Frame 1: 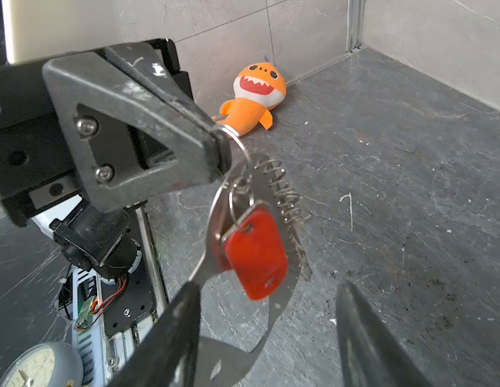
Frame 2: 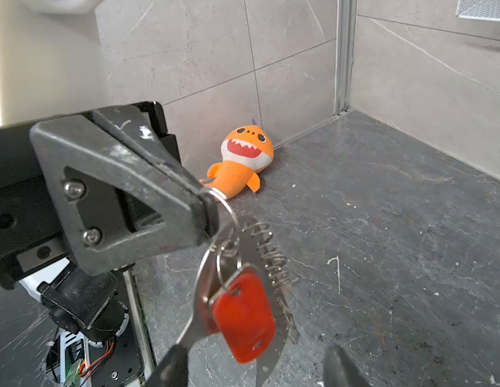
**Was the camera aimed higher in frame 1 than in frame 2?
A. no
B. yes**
A

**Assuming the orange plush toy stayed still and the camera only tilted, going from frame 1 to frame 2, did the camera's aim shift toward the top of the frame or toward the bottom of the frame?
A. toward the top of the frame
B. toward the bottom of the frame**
A

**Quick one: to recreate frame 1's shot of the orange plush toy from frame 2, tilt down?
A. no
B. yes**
B

